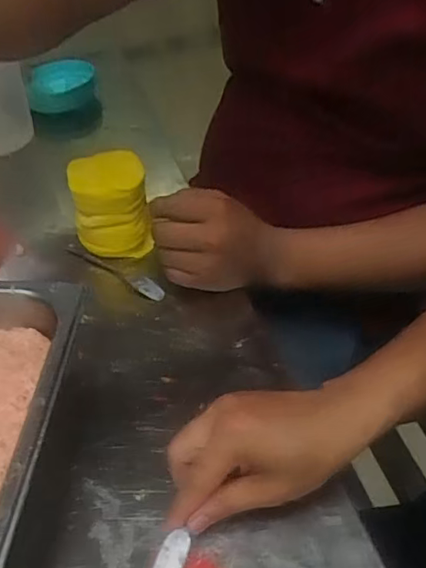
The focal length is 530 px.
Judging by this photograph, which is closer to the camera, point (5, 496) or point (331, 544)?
point (5, 496)

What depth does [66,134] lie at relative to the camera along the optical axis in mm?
845

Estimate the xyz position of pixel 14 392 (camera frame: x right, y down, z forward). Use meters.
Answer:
(-0.150, 0.084, 0.377)

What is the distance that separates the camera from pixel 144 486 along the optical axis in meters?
0.37

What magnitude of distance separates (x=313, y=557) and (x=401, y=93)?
1.282ft

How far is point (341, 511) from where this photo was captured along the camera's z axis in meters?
0.35

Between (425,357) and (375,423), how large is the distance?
0.06 m

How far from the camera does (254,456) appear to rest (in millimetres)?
315

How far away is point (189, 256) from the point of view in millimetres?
494

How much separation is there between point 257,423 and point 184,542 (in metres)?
0.09

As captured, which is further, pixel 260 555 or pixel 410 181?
pixel 410 181

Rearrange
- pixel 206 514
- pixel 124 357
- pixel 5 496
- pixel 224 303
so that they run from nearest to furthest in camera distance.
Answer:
pixel 5 496 < pixel 206 514 < pixel 124 357 < pixel 224 303

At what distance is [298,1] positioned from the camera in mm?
541

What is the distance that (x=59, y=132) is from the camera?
837 mm

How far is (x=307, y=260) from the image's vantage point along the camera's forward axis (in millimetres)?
519

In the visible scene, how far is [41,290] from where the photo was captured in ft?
1.44

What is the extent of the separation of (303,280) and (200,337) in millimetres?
114

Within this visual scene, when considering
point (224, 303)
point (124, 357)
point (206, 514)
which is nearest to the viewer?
point (206, 514)

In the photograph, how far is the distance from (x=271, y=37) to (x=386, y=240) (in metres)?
0.23

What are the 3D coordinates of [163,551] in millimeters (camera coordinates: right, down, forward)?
(-32, 179, 316)

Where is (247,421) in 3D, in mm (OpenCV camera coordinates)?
(21, 89, 320)

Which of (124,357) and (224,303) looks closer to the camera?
(124,357)

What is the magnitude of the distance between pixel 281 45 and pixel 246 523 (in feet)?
1.46
